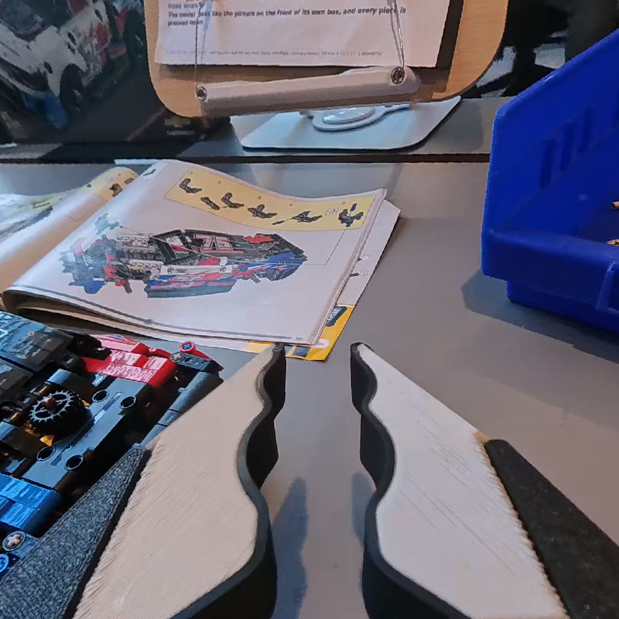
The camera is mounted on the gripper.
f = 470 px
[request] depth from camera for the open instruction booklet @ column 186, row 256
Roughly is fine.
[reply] Approximately 39 centimetres.
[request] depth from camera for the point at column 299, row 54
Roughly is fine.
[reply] Approximately 47 centimetres.
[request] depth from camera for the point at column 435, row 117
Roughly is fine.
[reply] Approximately 55 centimetres.
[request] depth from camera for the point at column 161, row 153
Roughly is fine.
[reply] Approximately 65 centimetres.
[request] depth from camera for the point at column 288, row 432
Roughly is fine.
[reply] Approximately 23 centimetres.
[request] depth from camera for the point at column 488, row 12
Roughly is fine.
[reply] Approximately 42 centimetres.
